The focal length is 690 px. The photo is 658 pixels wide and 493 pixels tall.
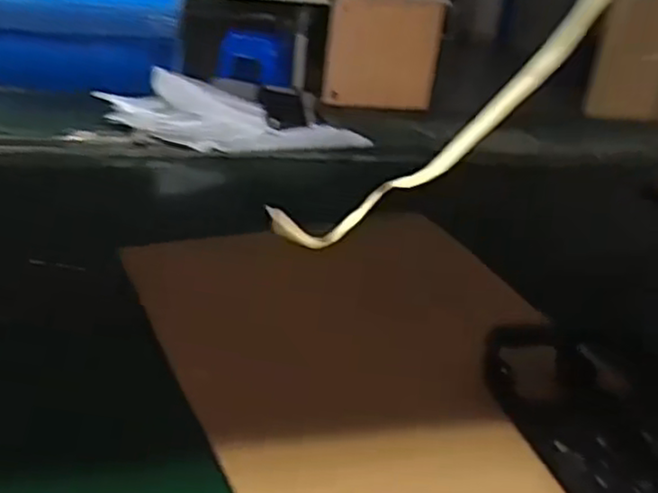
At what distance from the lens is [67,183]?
28.95 inches

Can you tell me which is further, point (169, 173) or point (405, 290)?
point (169, 173)

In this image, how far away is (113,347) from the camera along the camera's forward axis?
0.696 m

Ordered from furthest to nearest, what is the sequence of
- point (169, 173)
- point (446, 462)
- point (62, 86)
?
point (62, 86) > point (169, 173) > point (446, 462)

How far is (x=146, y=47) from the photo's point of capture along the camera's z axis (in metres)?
1.880

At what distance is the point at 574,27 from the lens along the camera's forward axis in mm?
239

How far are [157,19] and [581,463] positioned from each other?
1686mm

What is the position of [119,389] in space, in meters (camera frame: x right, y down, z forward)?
(-0.207, 0.142, 0.684)

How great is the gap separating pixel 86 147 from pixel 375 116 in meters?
0.562

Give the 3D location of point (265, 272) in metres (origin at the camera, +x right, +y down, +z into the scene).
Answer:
(-0.065, 0.027, 0.721)

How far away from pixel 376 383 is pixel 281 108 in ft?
2.360

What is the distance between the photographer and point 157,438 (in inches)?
27.08

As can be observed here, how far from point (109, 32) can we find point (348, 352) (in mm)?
1414

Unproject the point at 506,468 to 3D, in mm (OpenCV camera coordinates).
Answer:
(136, 170, 531)

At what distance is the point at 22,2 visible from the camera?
166.3cm

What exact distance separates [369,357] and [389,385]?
0.035m

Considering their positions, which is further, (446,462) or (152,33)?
(152,33)

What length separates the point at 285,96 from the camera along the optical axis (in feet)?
4.232

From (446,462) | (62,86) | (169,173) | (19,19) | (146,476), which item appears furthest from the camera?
(62,86)

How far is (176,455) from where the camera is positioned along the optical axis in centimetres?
69.3

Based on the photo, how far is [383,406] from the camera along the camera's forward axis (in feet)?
2.321

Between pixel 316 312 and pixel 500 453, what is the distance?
9.88 inches

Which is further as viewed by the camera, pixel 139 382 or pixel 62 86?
pixel 62 86
